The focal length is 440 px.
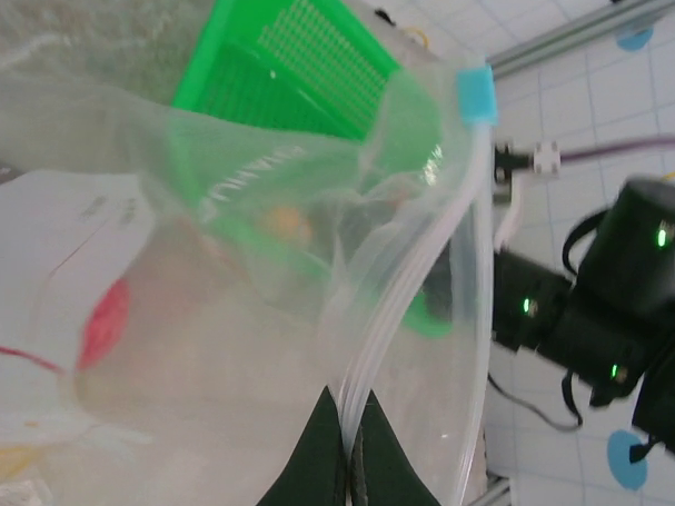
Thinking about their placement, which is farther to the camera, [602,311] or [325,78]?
[325,78]

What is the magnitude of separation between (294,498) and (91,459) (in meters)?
0.328

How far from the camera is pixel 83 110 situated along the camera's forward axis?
330 mm

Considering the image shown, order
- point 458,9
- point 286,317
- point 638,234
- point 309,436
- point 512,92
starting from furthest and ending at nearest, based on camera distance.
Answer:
point 512,92, point 458,9, point 286,317, point 638,234, point 309,436

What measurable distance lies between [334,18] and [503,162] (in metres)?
0.231

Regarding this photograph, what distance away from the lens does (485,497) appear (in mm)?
683

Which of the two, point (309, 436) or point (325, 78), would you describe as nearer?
point (309, 436)

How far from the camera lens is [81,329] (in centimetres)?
31.3

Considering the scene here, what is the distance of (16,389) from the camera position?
0.276 metres

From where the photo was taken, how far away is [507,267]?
10.99 inches

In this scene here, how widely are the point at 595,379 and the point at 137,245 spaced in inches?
13.26

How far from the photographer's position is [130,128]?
350 mm

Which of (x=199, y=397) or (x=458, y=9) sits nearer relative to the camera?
(x=199, y=397)

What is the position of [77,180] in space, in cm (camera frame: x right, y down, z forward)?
(-19.0, -5.3, 31.7)

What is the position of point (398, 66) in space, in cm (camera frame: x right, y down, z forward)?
(6.6, -20.0, 46.6)

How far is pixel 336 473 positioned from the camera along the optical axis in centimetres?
6.1

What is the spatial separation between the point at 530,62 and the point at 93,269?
29.91 inches

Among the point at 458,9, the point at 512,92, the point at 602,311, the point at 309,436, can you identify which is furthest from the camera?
the point at 512,92

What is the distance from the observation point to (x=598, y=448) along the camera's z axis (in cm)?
65.4

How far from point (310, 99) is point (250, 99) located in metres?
0.083

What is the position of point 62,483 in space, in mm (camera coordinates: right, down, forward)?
(-186, 156, 292)

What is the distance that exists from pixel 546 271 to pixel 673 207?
82 mm

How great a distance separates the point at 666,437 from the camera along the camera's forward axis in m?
0.225
